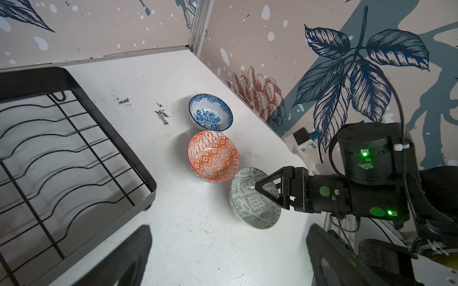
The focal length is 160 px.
Is the radial-patterned bowl at (x=212, y=151) over to the right of my hand?
a. No
b. Yes
a
which way from the jaws is the grey-green patterned bowl at (x=258, y=211) in the image, right or left?
a. left
b. right
b
Moving the blue-white floral bowl at (x=210, y=112) toward the dish rack at (x=77, y=183): is that a move to the left or to the right in this view?
a. left
b. right
a
To drag the dish rack at (x=77, y=183) across to the blue-white floral bowl at (x=210, y=112), does it go up or down in the image?
a. up
b. down
a
To get to the grey-green patterned bowl at (x=258, y=211), what vertical direction in the photo does the blue-white floral bowl at (x=210, y=112) need to move in?
a. down
b. up
a
In the image, to move the grey-green patterned bowl at (x=258, y=211) to the radial-patterned bowl at (x=212, y=151), is the direction down or up?
a. up
b. down
a
Does the radial-patterned bowl at (x=212, y=151) have to move farther from or closer to the camera to get to the dish rack at (x=77, y=183)?
a. farther
b. closer
b
When the dish rack at (x=77, y=183) is the comparison point, does the blue-white floral bowl at (x=210, y=112) sit farther from the camera or closer to it?
a. farther
b. closer
a
